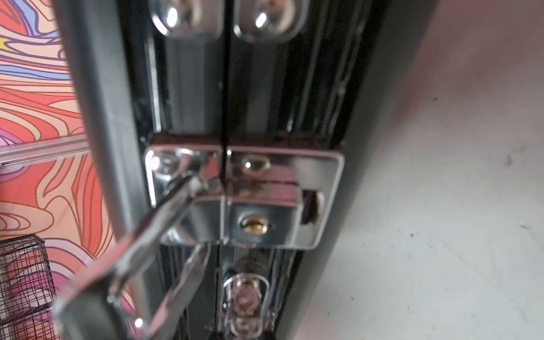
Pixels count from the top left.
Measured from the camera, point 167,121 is 7 centimetres away.
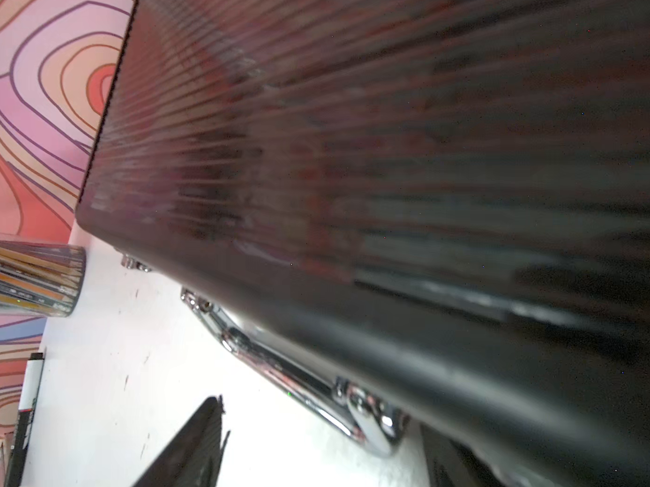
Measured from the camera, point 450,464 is 8 centimetres away.
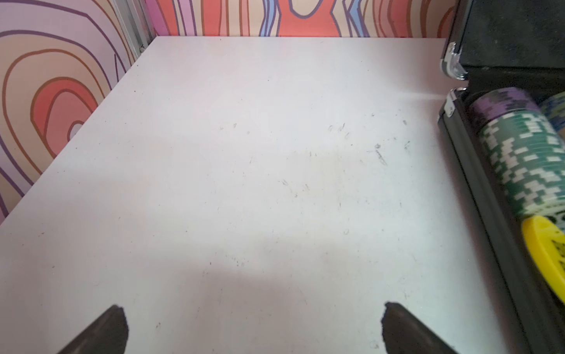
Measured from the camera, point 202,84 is 31 centimetres away.
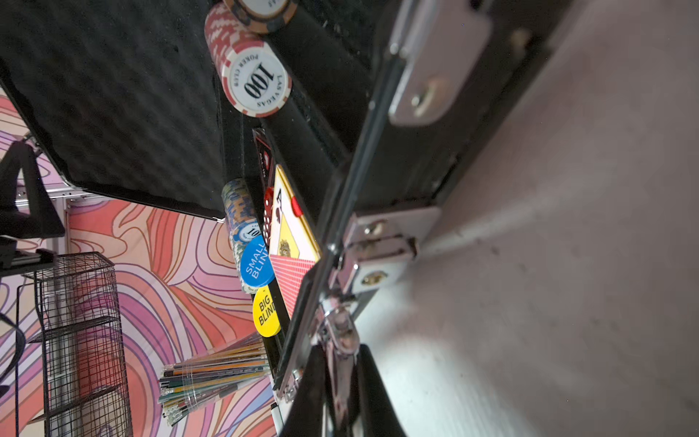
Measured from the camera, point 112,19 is 20 centimetres away.
